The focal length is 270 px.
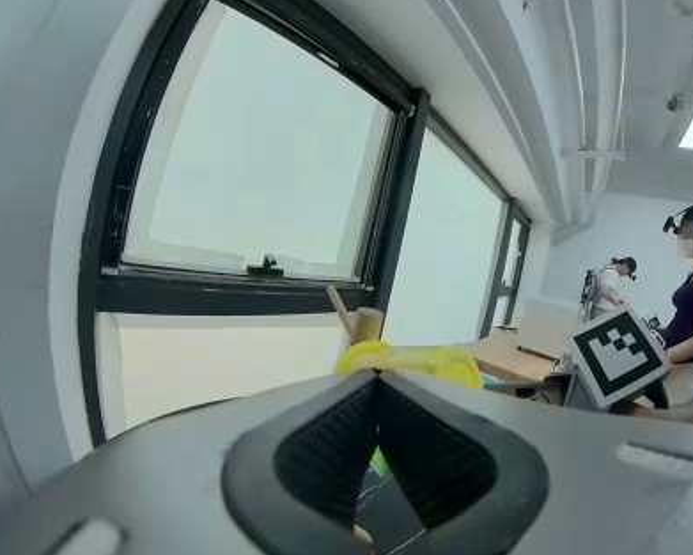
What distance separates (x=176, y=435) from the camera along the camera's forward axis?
6.1cm

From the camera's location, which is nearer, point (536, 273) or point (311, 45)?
point (311, 45)

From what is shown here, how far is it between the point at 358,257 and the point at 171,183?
69.9 centimetres

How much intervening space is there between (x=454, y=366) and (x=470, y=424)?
81 millimetres

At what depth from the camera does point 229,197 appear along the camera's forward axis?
0.697 m

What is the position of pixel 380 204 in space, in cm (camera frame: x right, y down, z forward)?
(12.9, -28.2, 100.3)

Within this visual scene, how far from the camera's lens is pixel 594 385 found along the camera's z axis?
5.50 inches

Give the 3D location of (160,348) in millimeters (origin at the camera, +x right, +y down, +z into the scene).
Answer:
(-494, 198, 650)

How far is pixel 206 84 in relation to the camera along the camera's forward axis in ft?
1.809

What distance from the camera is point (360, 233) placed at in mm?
1053

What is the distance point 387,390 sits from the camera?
0.095 metres

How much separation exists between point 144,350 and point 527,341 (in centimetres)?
150.5

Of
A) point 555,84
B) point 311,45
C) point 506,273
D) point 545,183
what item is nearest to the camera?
point 311,45

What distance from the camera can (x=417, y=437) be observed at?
0.079 m

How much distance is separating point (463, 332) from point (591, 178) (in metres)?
1.791

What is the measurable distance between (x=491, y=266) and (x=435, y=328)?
1.032 m

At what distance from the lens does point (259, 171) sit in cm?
72.7

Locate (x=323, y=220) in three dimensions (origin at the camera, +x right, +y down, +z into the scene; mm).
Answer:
(-84, -199, 929)

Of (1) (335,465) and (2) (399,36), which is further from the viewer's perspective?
(2) (399,36)

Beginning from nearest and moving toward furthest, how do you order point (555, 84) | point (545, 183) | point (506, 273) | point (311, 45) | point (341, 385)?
point (341, 385), point (311, 45), point (555, 84), point (545, 183), point (506, 273)

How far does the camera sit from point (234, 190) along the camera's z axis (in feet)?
2.300

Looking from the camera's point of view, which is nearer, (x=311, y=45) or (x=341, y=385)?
(x=341, y=385)

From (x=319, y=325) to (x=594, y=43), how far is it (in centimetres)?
157.5
